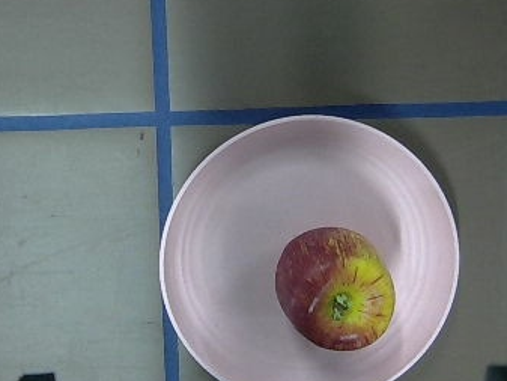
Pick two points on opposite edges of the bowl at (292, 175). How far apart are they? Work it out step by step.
Real size ~ 19.8 cm
Edge pixels: (160, 261), (458, 261)
Size in pixels = 458 - 160 = 298 px
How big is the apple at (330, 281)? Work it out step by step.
Real size ~ 7.5 cm
Edge pixels: (307, 233), (363, 346)
Size in pixels = sqrt((363 - 307)**2 + (346 - 233)**2) = 126 px
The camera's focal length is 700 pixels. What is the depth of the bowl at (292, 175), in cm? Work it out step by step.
Distance from the camera = focal length * real size / size in pixels = 700 * 19.8 / 298 = 46.5 cm
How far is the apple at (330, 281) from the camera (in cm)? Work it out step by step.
Distance from the camera = focal length * real size / size in pixels = 700 * 7.5 / 126 = 41.7 cm
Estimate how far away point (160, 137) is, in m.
0.472
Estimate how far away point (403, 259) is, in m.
0.476
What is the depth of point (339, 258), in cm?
41.6
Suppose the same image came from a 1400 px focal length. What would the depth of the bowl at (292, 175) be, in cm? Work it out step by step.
Distance from the camera = focal length * real size / size in pixels = 1400 * 19.8 / 298 = 93.0 cm
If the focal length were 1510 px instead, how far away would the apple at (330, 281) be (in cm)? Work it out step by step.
Distance from the camera = focal length * real size / size in pixels = 1510 * 7.5 / 126 = 89.9 cm
